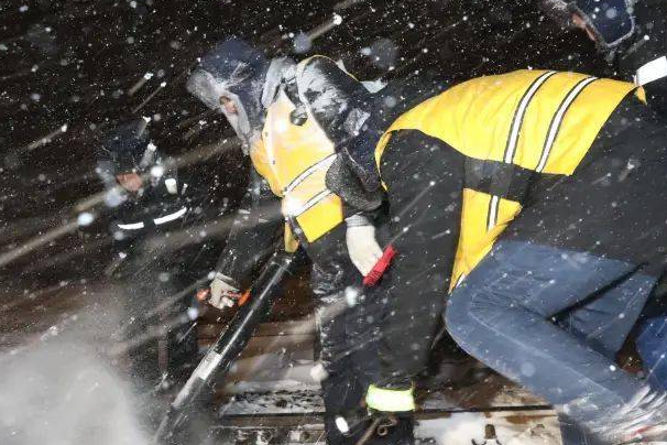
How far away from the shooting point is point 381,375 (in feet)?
7.18

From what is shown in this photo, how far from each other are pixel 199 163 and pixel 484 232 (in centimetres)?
463

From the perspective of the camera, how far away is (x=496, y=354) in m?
2.06

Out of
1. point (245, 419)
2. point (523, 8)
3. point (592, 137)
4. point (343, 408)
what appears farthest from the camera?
point (523, 8)

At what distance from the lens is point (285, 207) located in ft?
9.78

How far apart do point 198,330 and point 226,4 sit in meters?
3.17

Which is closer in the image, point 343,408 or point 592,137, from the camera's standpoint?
point 592,137

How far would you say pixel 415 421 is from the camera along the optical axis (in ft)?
11.3

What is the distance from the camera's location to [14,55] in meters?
5.75

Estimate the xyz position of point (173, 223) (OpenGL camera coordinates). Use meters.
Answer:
(-1.08, 0.00, -4.14)

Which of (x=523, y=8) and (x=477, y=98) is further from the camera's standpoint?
(x=523, y=8)

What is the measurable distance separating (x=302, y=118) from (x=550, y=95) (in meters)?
1.07

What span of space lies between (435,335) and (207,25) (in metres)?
4.89

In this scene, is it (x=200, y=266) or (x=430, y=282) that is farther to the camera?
(x=200, y=266)

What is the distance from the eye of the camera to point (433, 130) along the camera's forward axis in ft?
6.82

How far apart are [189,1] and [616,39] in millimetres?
4524

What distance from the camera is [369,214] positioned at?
261cm

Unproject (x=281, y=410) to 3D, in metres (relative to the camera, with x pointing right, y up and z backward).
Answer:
(-0.36, -1.26, -4.18)

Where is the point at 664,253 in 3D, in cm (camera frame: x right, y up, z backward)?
(98, -10, -207)

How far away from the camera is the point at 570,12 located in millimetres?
2609

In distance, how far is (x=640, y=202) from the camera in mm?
2014

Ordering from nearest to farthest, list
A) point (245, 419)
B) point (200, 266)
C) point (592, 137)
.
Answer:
point (592, 137) < point (245, 419) < point (200, 266)

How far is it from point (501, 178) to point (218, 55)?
1.43 metres
